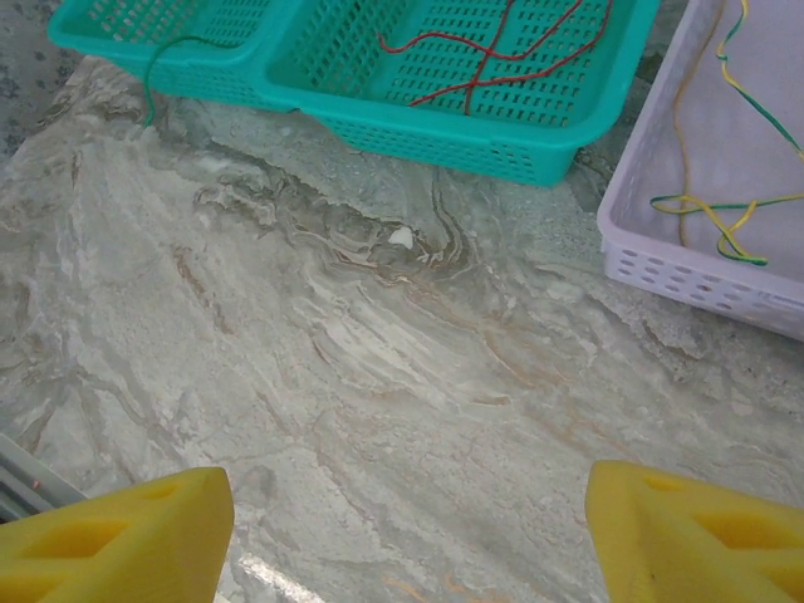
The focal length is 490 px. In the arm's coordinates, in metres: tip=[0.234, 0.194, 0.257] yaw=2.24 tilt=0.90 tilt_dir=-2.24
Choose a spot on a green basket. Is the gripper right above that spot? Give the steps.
Green basket: pixel (324, 62)
Spot straight below the gripper: (515, 509)
Error right in the image: about -0.115 m
Error up in the image: about 0.347 m
Image right, in the arm's axes = (cos(yaw), sin(yaw)) = (cos(2.24), sin(2.24)) = (-0.620, 0.784)
Image up, in the arm's axes = (-sin(yaw), cos(yaw)) = (-0.784, -0.620)
Move = error right * image right + error up * image up = -0.115 * (-0.620, 0.784) + 0.347 * (-0.784, -0.620) = (-0.201, -0.305) m
Goal = tip + move = (0.234, 0.194) + (-0.201, -0.305) = (0.033, -0.111) m
Length of the move = sqrt((-0.201)^2 + (-0.305)^2) = 0.365 m
Lined up (within 0.02 m)? 0.365 >= 0.02, so no
